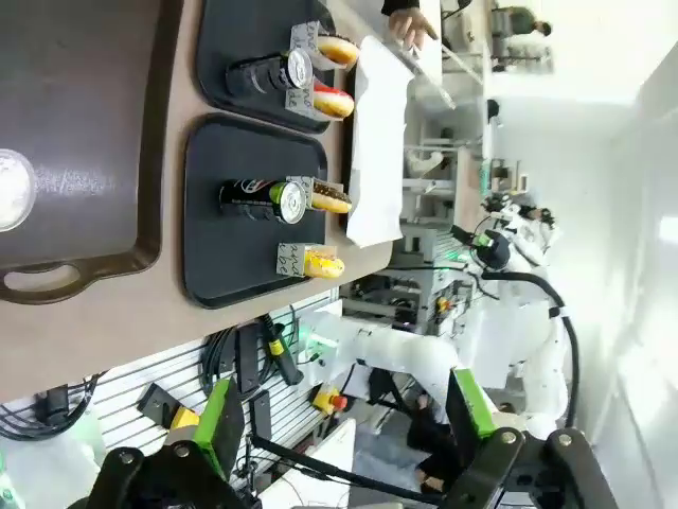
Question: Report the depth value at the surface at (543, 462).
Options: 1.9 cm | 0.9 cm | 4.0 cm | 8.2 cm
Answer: 8.2 cm

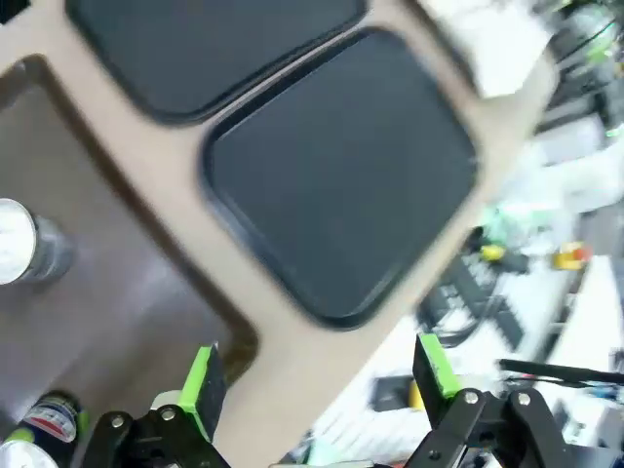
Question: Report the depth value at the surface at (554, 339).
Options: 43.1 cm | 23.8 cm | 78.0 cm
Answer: 78.0 cm

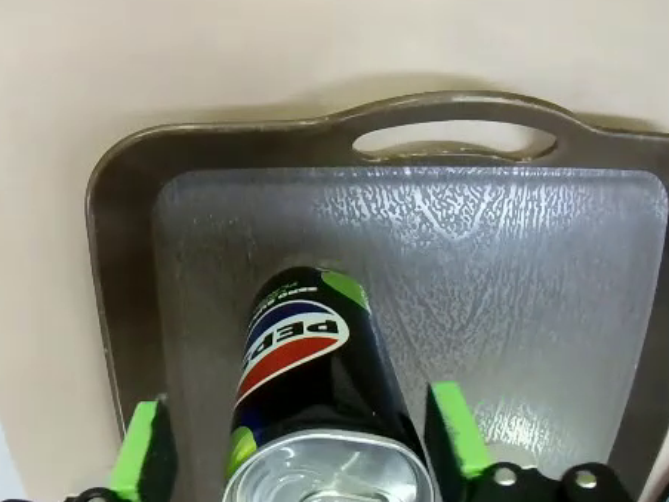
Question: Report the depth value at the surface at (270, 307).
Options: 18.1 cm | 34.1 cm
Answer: 18.1 cm

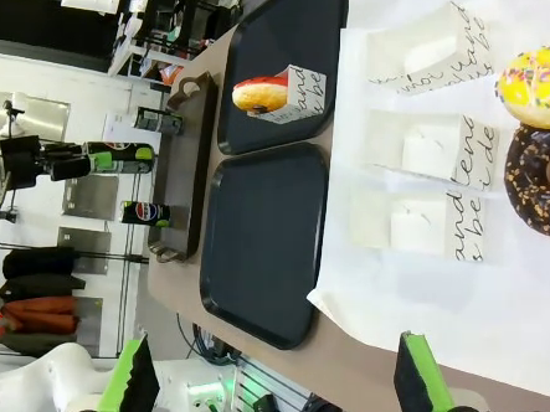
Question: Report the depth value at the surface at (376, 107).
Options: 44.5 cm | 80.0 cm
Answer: 44.5 cm

